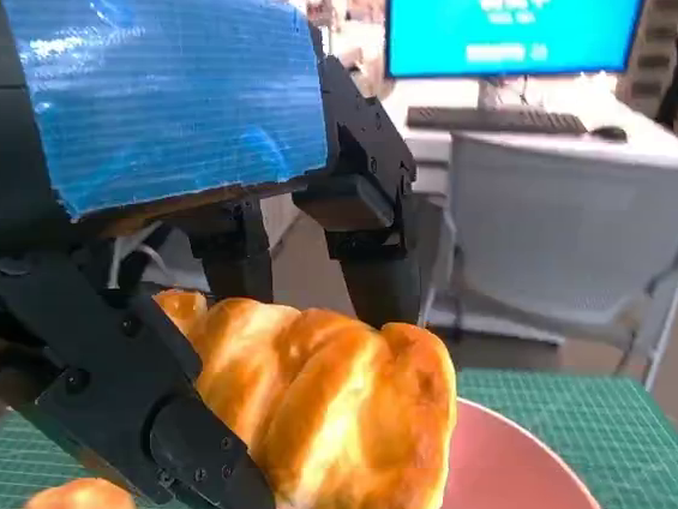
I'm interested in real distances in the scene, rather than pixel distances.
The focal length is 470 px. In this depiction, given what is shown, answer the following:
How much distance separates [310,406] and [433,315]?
154.4cm

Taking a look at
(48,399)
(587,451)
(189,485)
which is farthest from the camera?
(587,451)

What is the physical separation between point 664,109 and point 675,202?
3.063 meters

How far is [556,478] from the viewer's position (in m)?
0.264

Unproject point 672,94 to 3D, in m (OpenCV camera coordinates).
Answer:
(2.219, -1.066, 3.176)

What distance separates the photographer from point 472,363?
1.504 meters

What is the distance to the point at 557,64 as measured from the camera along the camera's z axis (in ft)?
3.579

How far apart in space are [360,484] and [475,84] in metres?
1.524

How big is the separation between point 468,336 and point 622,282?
741 mm

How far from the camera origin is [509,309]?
3.540ft

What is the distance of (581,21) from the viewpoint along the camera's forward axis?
1047mm

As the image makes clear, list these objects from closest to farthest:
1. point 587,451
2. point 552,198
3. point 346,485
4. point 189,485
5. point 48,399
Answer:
point 48,399 → point 189,485 → point 346,485 → point 587,451 → point 552,198

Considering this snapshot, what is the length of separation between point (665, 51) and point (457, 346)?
3044mm

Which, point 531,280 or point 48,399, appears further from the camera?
point 531,280

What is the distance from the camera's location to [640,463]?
1.233 ft

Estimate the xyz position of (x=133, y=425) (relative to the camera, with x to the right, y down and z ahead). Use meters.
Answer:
(-0.038, 0.032, 0.085)

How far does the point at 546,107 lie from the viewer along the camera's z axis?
1289 mm

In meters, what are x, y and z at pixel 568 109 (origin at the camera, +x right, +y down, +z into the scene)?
(0.609, -0.385, 1.265)

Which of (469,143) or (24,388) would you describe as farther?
(469,143)

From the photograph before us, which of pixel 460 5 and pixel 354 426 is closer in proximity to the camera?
pixel 354 426

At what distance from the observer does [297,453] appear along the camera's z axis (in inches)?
4.40

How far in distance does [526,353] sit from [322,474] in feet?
5.220

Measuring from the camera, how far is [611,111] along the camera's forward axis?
1295 mm
